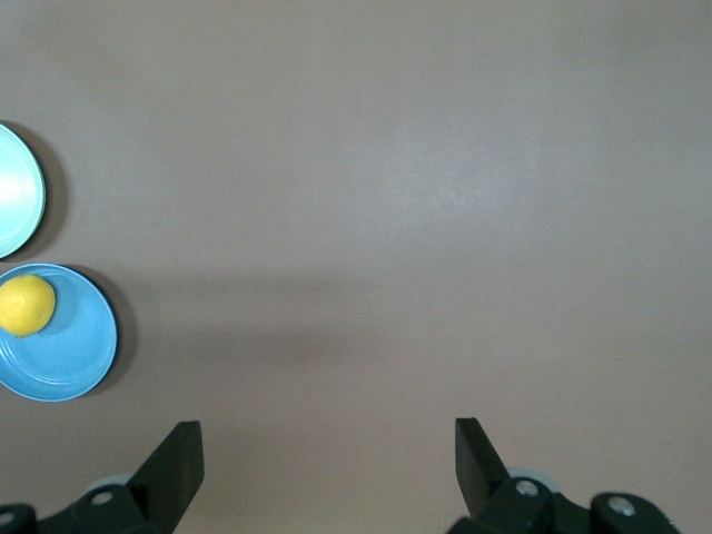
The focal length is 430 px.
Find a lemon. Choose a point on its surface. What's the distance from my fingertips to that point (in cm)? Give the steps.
Where the fingertips would meet: at (330, 425), depth ~ 16.4 cm
Lemon: at (26, 305), depth ~ 56.3 cm
Forward = object depth - fingertip depth = 56.3 - 16.4 = 39.9 cm
Right of the fingertips ~ -42.9 cm
Down from the fingertips ~ -1.1 cm
Straight-line distance = sqrt(forward**2 + right**2 + down**2) = sqrt(39.9**2 + (-42.9)**2 + (-1.1)**2) = 58.6 cm
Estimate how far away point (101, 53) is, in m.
0.58
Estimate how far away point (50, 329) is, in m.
0.61
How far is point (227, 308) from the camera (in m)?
0.61
